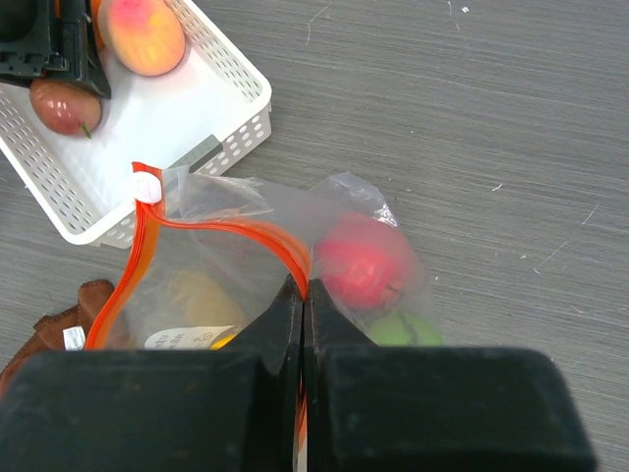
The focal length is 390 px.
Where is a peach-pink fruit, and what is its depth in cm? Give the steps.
Location: (142, 31)
Edge pixels: (102, 37), (184, 37)
Apparent size = 184 − 102 = 82 px
Actual size ≈ 7.8 cm
Distance = focal length × actual size ÷ apparent size = 390 × 7.8 ÷ 82 = 37.1 cm
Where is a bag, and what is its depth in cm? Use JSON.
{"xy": [346, 243], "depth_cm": 34.0}
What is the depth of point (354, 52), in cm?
42.5
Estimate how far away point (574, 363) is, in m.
0.348
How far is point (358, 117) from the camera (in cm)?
40.8
